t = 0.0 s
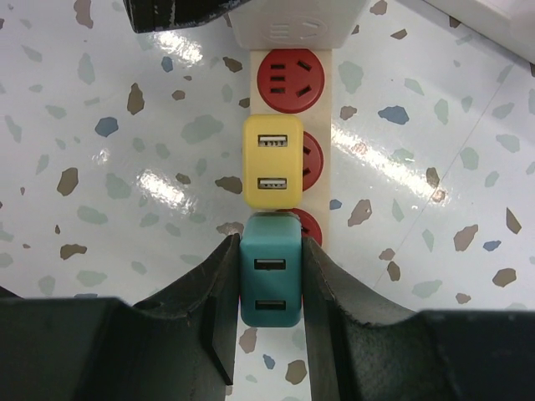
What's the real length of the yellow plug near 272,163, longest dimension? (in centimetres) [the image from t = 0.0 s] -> roughly 3.9 centimeters
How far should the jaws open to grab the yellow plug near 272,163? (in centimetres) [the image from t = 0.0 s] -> roughly 2.5 centimeters
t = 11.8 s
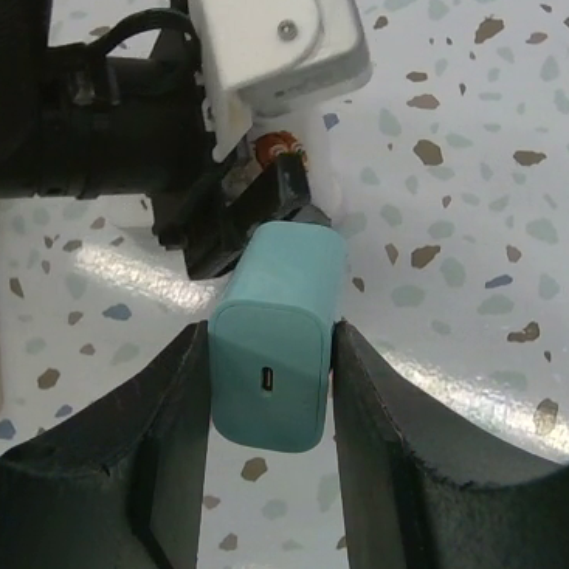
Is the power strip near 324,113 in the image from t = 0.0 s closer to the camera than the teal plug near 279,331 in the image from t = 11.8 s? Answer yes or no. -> no
